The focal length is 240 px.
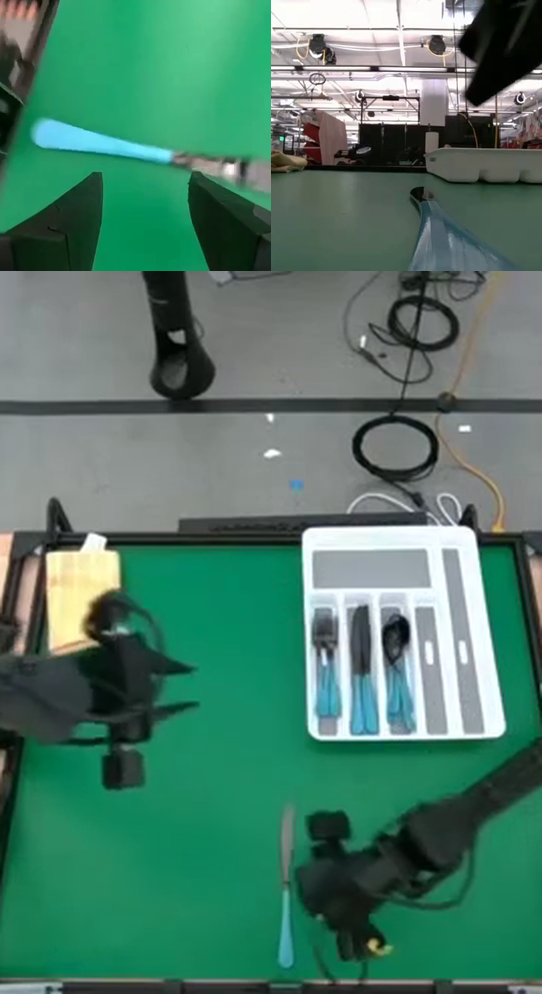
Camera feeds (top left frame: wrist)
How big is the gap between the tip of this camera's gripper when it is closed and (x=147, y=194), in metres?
0.064

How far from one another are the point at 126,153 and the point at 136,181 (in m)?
0.021

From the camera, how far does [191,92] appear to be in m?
0.191

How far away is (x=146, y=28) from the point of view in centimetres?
21.2

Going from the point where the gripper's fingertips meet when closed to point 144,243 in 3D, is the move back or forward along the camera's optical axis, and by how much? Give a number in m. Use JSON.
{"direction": "forward", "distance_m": 0.051}

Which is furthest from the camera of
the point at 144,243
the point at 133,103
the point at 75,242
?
the point at 133,103

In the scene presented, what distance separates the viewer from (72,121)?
0.618 feet

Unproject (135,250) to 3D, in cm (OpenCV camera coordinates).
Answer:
(-0.1, 7.5, 15.9)

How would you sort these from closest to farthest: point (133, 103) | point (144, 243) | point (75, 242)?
1. point (75, 242)
2. point (144, 243)
3. point (133, 103)

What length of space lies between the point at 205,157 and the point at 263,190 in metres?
0.042

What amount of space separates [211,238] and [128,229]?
0.092m

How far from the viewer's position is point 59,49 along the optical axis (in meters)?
0.209

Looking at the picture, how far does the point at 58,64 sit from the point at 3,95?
0.056 metres

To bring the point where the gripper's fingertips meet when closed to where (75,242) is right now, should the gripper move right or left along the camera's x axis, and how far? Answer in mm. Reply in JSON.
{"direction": "left", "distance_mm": 19}

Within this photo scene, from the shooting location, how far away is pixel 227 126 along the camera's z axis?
181 millimetres

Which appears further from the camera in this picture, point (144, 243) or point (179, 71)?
point (179, 71)

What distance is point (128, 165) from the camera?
0.579 ft

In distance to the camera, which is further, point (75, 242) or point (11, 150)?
point (11, 150)

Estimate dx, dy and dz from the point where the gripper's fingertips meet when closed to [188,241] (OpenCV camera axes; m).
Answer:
(0.031, 0.050, 0.050)

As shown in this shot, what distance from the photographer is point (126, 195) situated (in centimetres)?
17.0

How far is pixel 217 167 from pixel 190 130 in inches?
1.27

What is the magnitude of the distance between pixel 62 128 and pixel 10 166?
0.049m

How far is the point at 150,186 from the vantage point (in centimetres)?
17.1

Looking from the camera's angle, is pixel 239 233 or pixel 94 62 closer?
pixel 239 233

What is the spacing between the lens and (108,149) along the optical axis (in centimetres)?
17.7

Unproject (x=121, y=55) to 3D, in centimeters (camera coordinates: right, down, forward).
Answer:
(-1.2, -6.7, 20.4)

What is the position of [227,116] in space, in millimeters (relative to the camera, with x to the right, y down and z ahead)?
(67, -14, 184)
